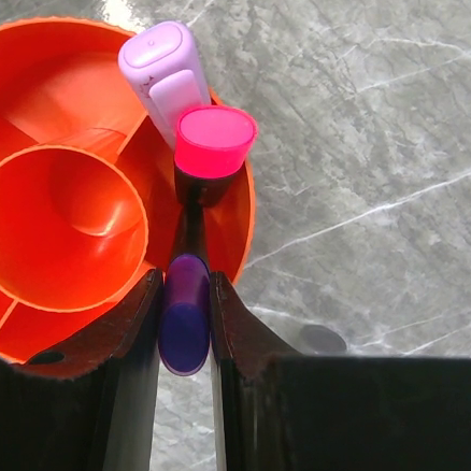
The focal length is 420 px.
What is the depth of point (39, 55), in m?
0.18
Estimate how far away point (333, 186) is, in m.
0.27
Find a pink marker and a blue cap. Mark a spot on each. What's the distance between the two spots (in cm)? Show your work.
Pink marker: at (160, 65), depth ≈ 12.4 cm
Blue cap: at (190, 304), depth ≈ 11.1 cm
Offset across the image ≈ 6.8 cm
Depth offset = 12.4 - 11.1 = 1.3 cm
Distance = √(offset across the image² + depth offset²) = √(6.8² + 1.3²) = 6.9 cm
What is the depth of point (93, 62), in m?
0.20
